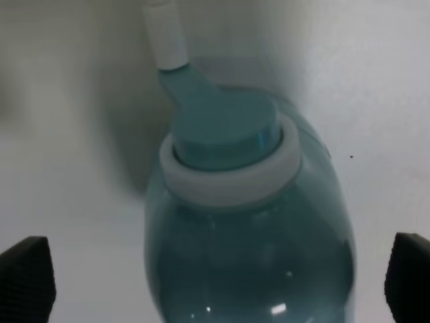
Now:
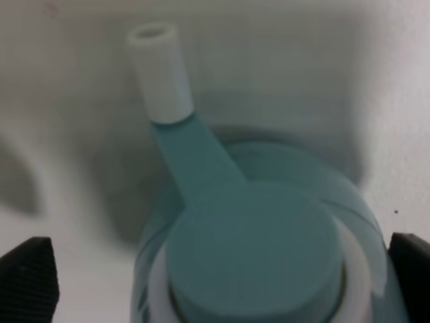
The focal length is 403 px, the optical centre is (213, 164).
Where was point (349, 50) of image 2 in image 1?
[301, 23]
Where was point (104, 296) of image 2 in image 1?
[123, 237]
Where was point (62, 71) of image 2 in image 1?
[99, 42]
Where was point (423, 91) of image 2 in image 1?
[358, 53]
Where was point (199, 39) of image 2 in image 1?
[196, 16]
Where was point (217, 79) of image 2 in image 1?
[209, 47]
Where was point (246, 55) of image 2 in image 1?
[229, 28]
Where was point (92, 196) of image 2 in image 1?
[117, 144]
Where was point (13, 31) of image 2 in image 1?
[67, 12]
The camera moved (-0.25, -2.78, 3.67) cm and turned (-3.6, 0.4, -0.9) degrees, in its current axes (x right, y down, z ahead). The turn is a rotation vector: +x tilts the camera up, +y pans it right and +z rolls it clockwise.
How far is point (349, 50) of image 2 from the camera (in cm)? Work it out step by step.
Same point in image 1: (301, 23)
Lens distortion: small
Corrected for the turn = (301, 23) rotated by (3.6, -0.4, 0.9) degrees = (303, -4)
Disparity in y = -4 - 50 = -54 px
Pixels from centre = -4 - 164 = -168 px
Depth = (focal length * move down - pixels from centre * move ahead) / disparity = (403 * (-2.78) - (-168) * 3.67) / (-54) = (-1120.34 - (-616.56)) / (-54) = -503.78 / (-54) = 9.3 cm
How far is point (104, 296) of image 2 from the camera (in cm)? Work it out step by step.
Same point in image 1: (123, 237)
Lens distortion: small
Corrected for the turn = (123, 237) rotated by (3.6, -0.4, 0.9) degrees = (120, 210)
Disparity in y = 210 - 296 = -86 px
Pixels from centre = 210 - 164 = 46 px
Depth = (focal length * move down - pixels from centre * move ahead) / disparity = (403 * (-2.78) - 46 * 3.67) / (-86) = (-1120.34 - 168.82) / (-86) = -1289.16 / (-86) = 15.0 cm
